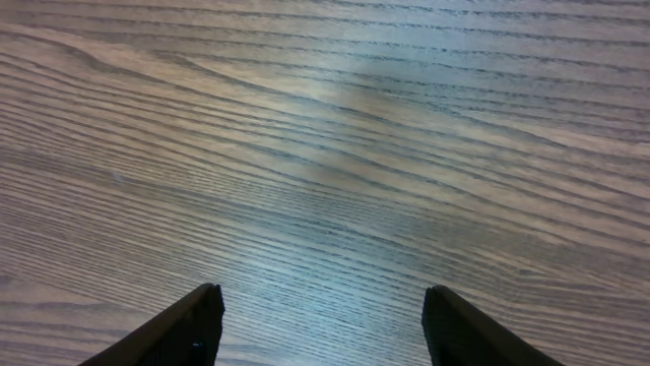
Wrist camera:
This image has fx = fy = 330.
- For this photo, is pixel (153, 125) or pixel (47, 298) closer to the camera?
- pixel (153, 125)
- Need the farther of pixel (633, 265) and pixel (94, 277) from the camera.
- pixel (94, 277)
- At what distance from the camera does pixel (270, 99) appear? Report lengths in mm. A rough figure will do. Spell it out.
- one hundred seventy-one millimetres
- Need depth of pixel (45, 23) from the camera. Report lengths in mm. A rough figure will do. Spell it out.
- one hundred eighty millimetres
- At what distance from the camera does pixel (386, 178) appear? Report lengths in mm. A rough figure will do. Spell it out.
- one hundred seventy-one millimetres
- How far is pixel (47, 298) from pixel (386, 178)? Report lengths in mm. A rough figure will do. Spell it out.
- two hundred forty-one millimetres
